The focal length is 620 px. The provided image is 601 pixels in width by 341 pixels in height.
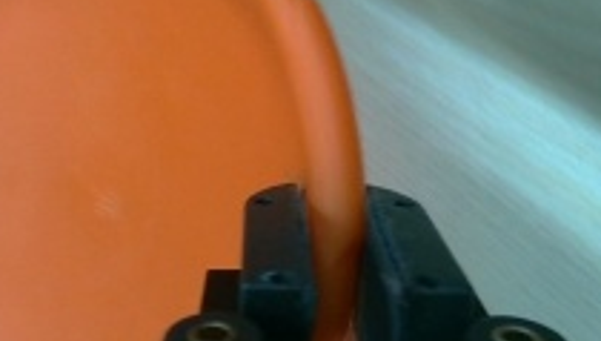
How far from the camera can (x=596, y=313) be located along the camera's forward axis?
121 millimetres

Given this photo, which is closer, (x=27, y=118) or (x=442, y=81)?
(x=442, y=81)

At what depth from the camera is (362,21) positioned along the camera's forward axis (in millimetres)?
157

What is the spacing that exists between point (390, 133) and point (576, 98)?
0.129 ft

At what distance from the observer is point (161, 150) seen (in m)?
0.149

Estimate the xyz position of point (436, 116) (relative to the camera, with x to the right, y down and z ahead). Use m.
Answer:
(0.031, -0.012, 0.143)

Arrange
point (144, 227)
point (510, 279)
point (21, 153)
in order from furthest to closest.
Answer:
1. point (21, 153)
2. point (144, 227)
3. point (510, 279)

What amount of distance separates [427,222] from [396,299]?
0.066ft

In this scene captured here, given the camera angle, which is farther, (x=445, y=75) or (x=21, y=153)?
(x=21, y=153)

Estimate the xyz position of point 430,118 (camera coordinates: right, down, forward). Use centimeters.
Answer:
(2.9, -1.2, 14.4)

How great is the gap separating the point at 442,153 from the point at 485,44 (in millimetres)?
27

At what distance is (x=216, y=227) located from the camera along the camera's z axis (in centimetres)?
13.4

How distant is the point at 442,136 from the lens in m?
0.142

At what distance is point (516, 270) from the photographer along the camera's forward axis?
0.128 m

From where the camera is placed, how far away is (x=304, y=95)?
0.099m

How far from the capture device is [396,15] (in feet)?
0.506

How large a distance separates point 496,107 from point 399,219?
0.191 ft

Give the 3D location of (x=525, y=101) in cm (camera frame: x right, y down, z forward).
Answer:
(4.8, -1.5, 13.8)

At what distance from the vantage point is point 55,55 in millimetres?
170

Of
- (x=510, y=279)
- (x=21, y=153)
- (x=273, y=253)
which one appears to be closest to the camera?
(x=273, y=253)

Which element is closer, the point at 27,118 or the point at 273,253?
the point at 273,253

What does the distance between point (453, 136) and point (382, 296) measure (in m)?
0.069
